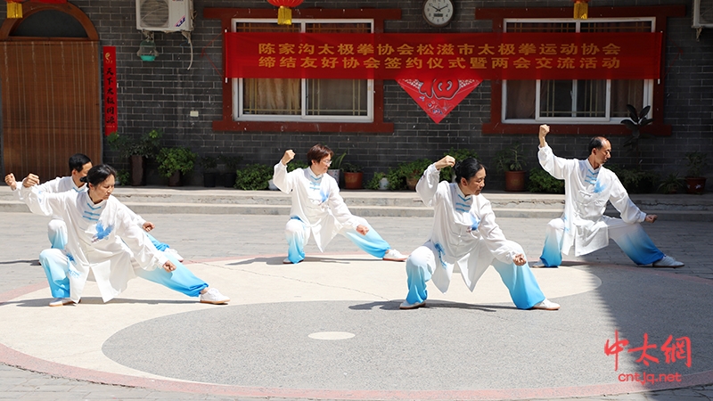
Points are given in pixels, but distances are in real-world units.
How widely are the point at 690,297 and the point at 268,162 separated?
29.6ft

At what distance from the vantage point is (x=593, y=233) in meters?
8.84

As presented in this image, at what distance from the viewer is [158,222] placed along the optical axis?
40.8 feet

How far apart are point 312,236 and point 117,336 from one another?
11.7 ft

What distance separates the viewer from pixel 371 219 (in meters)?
12.9

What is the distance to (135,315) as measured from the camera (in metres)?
6.66

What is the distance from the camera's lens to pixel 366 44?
1489 cm

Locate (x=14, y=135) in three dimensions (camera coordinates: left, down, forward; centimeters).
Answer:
(594, -112, 1539)

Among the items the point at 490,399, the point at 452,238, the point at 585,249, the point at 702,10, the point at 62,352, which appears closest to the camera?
the point at 490,399

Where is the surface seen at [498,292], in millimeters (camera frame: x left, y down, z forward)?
(-1224, 794, 7625)

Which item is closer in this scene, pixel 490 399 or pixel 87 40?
pixel 490 399

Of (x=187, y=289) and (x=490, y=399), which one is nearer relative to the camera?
(x=490, y=399)

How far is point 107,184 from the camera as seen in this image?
263 inches

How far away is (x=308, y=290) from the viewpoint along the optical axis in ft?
25.3

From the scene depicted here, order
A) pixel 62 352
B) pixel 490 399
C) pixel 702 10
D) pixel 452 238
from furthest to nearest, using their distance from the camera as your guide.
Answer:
pixel 702 10 → pixel 452 238 → pixel 62 352 → pixel 490 399

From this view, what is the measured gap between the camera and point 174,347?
579 cm

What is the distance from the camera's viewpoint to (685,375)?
5152 mm

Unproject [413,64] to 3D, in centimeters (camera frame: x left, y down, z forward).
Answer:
(-96, -228, 1483)

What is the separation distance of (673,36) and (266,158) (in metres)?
7.02

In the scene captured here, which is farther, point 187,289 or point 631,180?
point 631,180

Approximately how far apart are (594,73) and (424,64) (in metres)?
2.80

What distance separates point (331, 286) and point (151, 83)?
846 centimetres

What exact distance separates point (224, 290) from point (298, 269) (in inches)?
48.0
